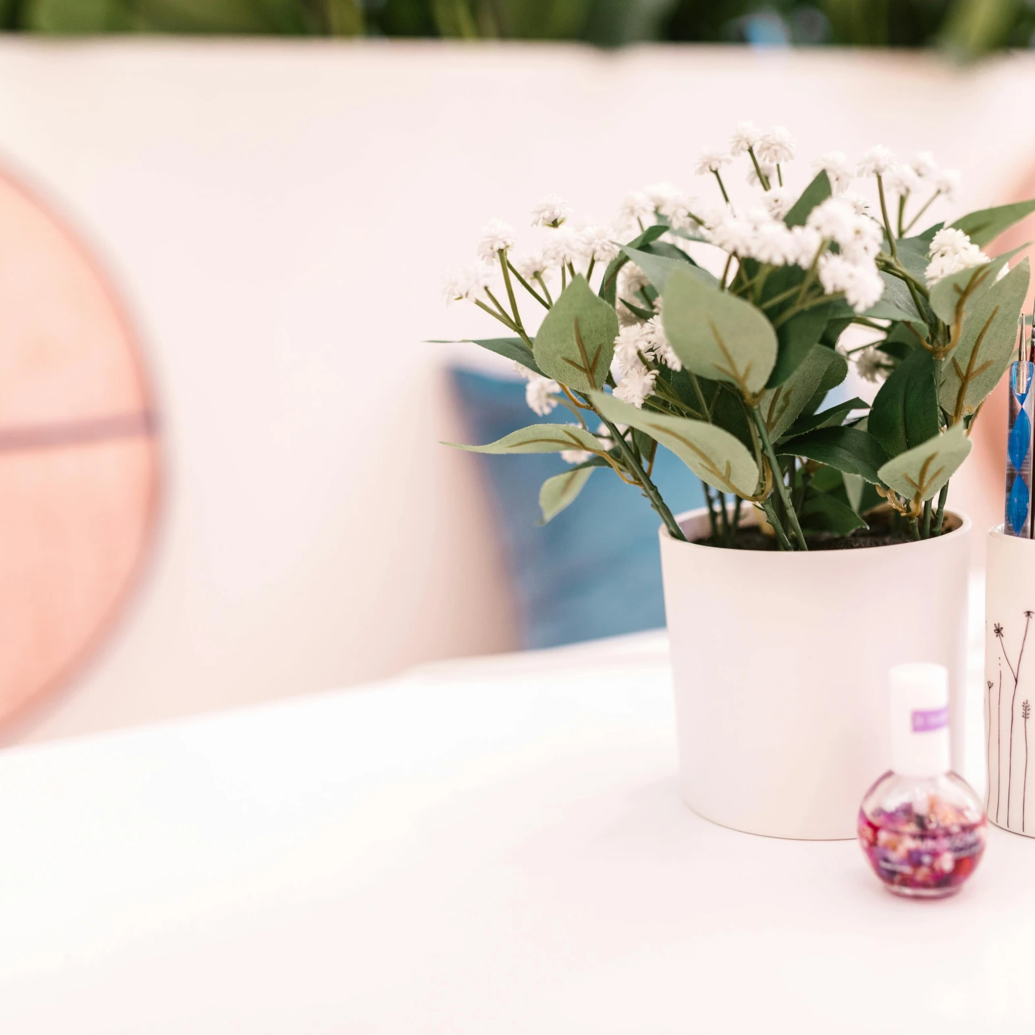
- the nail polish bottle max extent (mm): 77
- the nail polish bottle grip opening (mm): 38
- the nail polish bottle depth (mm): 503
